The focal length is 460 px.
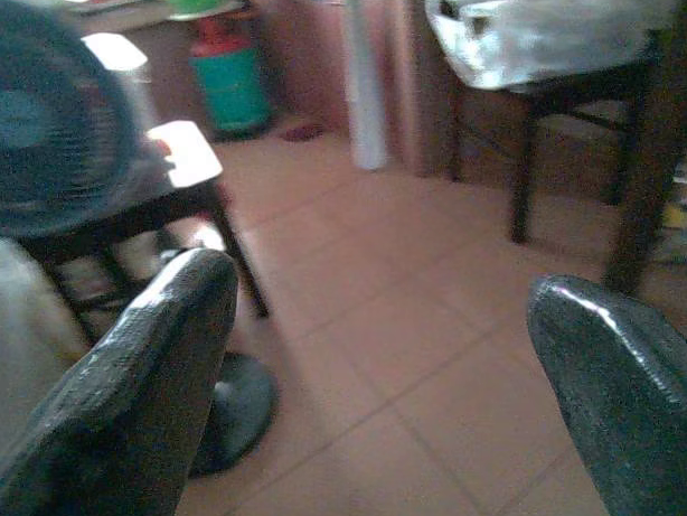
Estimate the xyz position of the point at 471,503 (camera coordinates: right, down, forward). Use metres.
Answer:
(0.219, 0.420, 0.778)

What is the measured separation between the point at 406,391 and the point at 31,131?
76.5 centimetres

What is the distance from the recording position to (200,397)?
84mm

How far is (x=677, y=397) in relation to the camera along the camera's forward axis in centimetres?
5.9

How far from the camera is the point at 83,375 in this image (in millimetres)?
61

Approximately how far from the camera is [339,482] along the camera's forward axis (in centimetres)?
83.3

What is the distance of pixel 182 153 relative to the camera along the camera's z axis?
1.01 m

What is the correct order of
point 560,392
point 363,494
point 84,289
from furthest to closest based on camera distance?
point 84,289 > point 363,494 > point 560,392

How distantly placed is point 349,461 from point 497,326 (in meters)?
0.44

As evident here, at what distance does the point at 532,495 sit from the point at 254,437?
514mm

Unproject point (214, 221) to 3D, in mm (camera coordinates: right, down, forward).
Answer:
(-275, -79, 977)

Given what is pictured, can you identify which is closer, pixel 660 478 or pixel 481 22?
pixel 660 478

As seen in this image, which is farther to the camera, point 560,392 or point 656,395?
point 560,392

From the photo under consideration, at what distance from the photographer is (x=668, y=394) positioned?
60mm

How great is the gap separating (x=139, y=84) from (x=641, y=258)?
1.03 meters

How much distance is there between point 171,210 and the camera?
2.987 ft

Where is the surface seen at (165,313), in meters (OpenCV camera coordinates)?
(-0.028, 0.009, 0.072)

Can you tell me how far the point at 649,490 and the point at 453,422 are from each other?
878 mm

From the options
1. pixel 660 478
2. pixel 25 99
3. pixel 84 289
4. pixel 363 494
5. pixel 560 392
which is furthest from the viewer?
pixel 84 289

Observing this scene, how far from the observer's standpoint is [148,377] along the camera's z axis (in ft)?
0.21

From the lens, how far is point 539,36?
983 mm

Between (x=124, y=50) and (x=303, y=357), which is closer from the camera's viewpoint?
(x=124, y=50)

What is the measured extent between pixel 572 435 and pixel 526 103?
1.07 m
